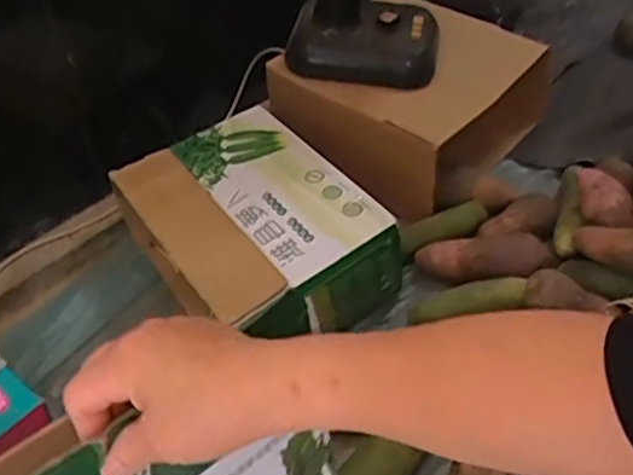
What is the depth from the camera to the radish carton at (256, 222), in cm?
100.1
